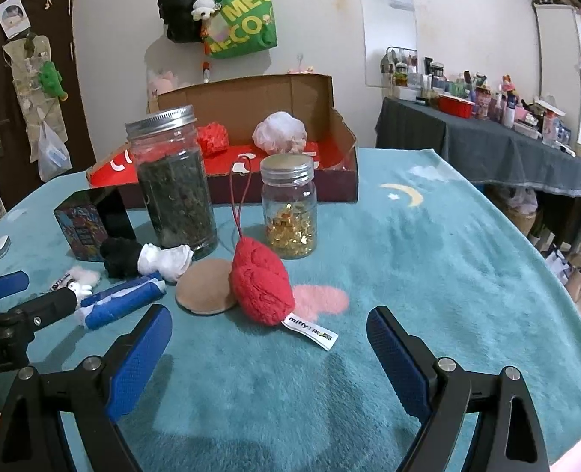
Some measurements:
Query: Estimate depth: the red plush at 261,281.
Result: approx. 15 cm
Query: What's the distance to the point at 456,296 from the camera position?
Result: approx. 17 cm
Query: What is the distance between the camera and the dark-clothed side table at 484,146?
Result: approx. 65 cm
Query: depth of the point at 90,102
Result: approx. 118 cm
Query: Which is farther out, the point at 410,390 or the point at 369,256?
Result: the point at 369,256
